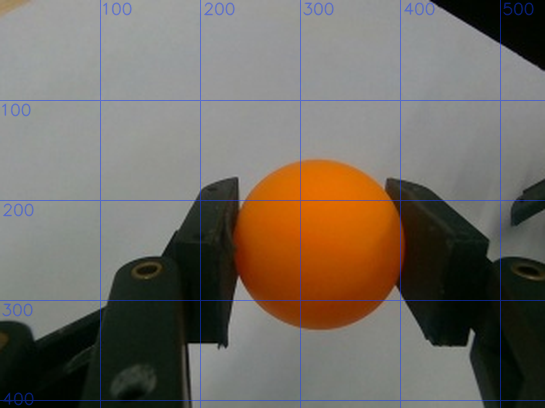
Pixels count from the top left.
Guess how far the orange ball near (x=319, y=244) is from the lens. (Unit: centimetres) Around 7.8 cm
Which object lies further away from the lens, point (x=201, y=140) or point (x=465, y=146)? Point (x=465, y=146)
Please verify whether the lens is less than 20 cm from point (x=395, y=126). No
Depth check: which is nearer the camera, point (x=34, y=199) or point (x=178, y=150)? Point (x=34, y=199)
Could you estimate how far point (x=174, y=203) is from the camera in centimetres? Around 23.0 cm
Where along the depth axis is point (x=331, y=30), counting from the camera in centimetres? Around 33.0 cm
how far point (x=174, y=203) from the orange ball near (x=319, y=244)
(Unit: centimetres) Around 16.8 cm
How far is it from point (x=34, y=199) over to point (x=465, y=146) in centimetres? Around 31.6 cm
